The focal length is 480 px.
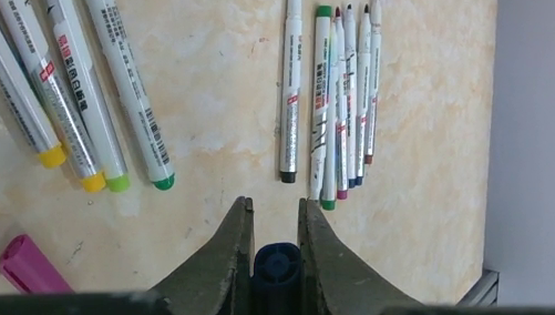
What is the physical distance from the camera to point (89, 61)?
0.613ft

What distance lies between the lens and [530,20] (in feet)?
2.142

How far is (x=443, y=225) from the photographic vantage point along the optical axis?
0.543 meters

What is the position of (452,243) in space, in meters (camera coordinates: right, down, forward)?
(0.210, 0.103, 0.576)

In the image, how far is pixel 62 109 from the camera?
0.181 meters

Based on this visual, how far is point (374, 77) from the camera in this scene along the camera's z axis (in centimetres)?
36.8

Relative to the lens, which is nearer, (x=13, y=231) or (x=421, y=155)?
(x=13, y=231)

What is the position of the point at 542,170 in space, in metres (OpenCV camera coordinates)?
(0.377, 0.018, 0.679)

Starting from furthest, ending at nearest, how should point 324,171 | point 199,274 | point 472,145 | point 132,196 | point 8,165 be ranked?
point 472,145 > point 324,171 > point 132,196 > point 8,165 > point 199,274

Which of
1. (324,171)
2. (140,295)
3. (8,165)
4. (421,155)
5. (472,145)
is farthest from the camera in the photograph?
(472,145)

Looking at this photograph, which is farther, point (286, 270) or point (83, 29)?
point (83, 29)

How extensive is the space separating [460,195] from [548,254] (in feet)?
0.757

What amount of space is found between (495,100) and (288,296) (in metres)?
0.675

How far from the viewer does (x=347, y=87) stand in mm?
339

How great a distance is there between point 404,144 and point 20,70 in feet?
1.136

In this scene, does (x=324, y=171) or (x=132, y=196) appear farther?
(x=324, y=171)

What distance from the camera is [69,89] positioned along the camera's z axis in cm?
18.5

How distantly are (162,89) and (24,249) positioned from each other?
92 millimetres

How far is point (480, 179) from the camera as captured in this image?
0.633 metres

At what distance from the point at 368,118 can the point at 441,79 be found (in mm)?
169

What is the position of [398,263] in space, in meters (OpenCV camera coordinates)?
(0.116, 0.101, 0.460)

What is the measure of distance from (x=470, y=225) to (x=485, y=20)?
0.260 meters

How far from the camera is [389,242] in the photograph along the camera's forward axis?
17.33 inches
